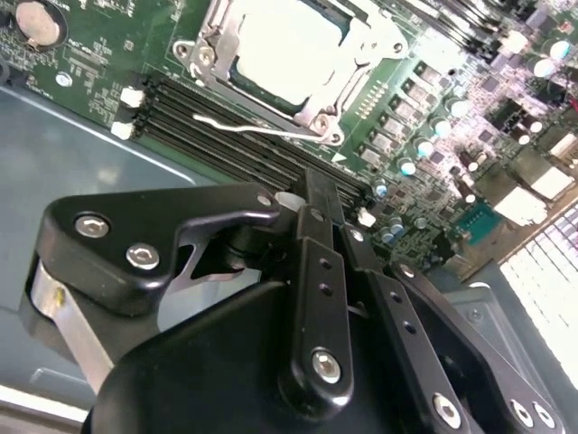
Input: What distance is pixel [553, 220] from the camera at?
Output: About 0.189m.
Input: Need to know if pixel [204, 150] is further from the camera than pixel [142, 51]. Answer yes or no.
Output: yes
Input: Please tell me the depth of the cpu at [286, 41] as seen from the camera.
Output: Roughly 0.171m from the viewpoint.
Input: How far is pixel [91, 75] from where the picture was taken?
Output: Close to 0.193m.
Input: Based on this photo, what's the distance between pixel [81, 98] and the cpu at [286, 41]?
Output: Looks like 0.121m.
